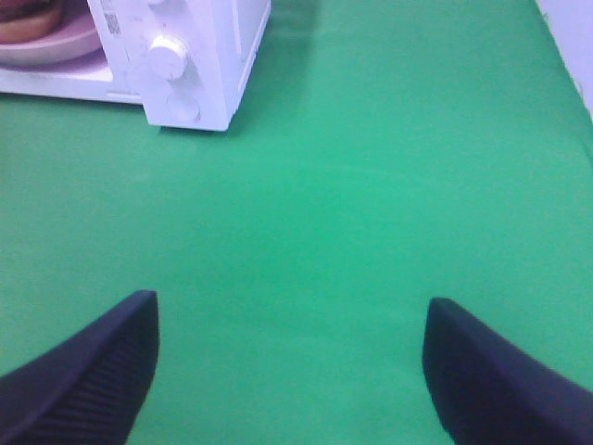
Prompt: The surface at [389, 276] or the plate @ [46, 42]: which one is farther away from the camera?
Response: I think the plate @ [46, 42].

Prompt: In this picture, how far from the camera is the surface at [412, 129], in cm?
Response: Its depth is about 54.2 cm.

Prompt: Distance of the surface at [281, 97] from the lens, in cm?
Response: Around 58.3 cm.

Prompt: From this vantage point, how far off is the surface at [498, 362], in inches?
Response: Maybe 3.5 in.

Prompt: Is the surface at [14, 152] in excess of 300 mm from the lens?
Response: Yes.

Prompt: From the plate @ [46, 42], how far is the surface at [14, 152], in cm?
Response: I get 12.5 cm.

